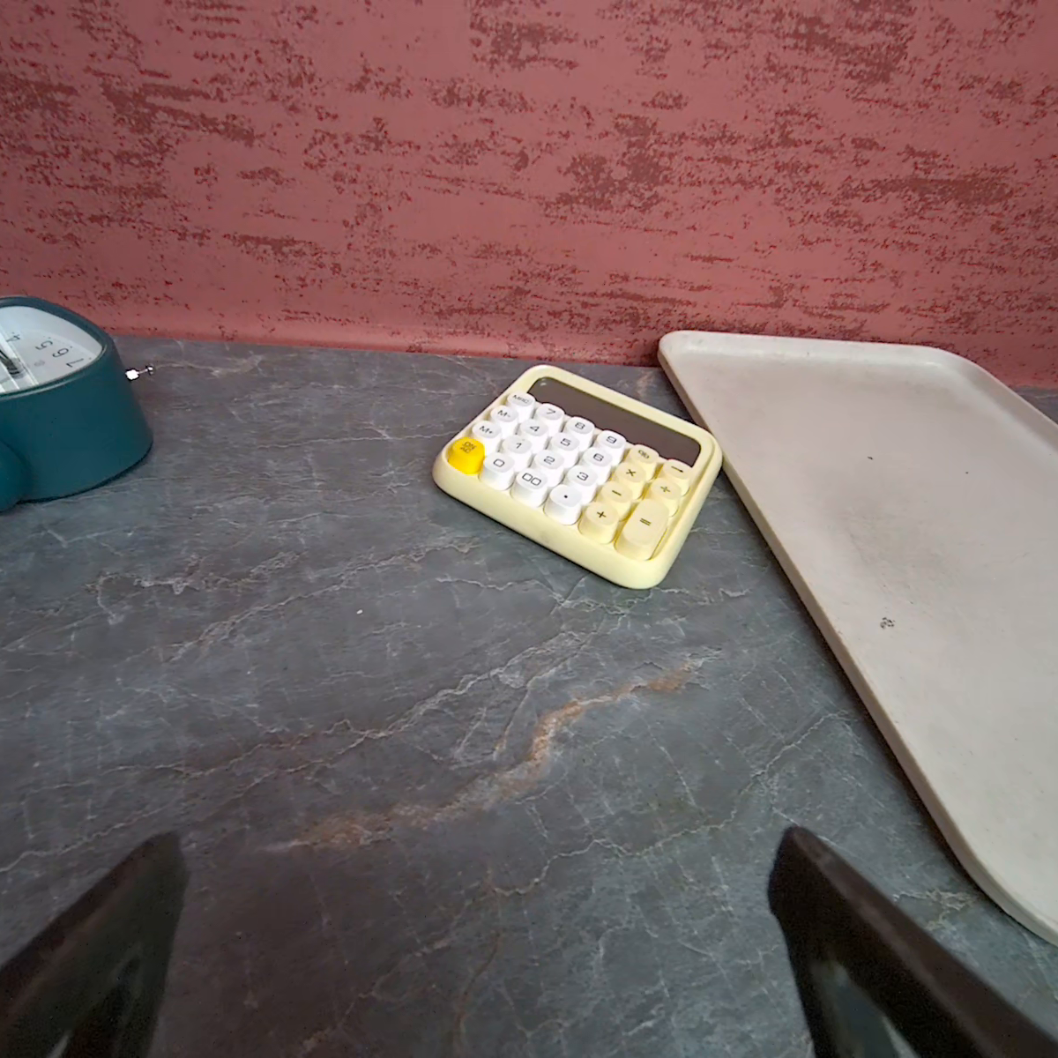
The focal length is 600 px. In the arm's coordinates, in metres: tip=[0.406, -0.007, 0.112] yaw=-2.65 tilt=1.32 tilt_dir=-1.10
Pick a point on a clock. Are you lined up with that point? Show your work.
Clock: at (21, 404)
Going straight down, the gripper lands at: (431, 1034)
Offset right in the image ≈ -0.182 m
Offset up in the image ≈ 0.179 m
Image right, in the arm's axes = (cos(yaw), sin(yaw)) = (cos(-2.65), sin(-2.65)) = (-0.882, -0.472)
Image up, in the arm's axes = (-sin(yaw), cos(yaw)) = (0.472, -0.882)
Move = offset right · image right + offset up · image up = -0.182 · (-0.882, -0.472) + 0.179 · (0.472, -0.882) = (0.245, -0.072) m
Goal = tip + move = (0.406, -0.007) + (0.245, -0.072) = (0.651, -0.079) m
Length of the move = √(0.245² + (-0.072)²) = 0.255 m
Lined up (within 0.02 m)? 0.255 ≥ 0.02, so no
